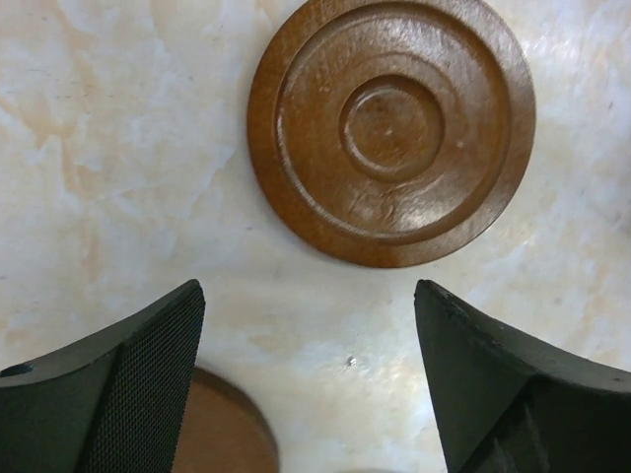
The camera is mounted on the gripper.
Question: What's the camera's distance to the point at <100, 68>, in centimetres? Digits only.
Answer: 16.8

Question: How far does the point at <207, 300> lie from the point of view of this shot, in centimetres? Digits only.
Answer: 18.5

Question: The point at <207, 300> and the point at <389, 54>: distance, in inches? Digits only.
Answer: 4.9

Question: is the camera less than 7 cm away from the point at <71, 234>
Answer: nope

